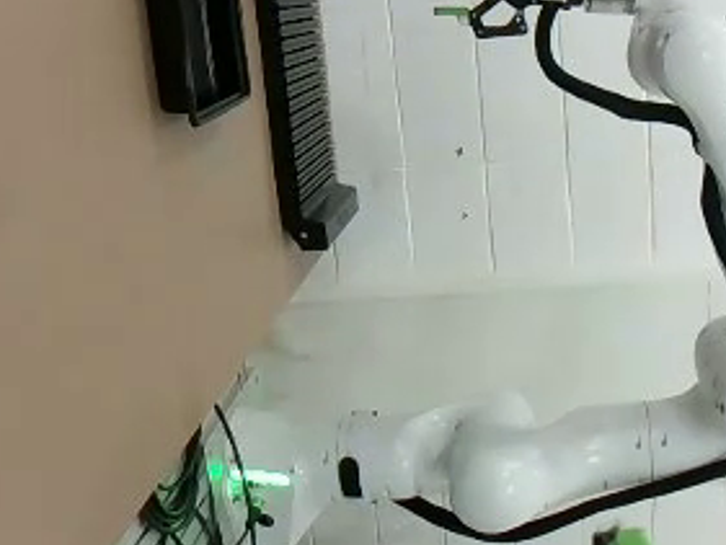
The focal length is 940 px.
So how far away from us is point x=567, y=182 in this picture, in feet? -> 6.9ft
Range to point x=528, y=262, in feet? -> 7.2ft
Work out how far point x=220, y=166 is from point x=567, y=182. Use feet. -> 4.8ft
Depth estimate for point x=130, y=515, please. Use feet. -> 1.9ft
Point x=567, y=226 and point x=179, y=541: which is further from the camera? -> point x=567, y=226
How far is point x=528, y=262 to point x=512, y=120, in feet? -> 1.1ft
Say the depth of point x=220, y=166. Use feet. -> 2.6ft
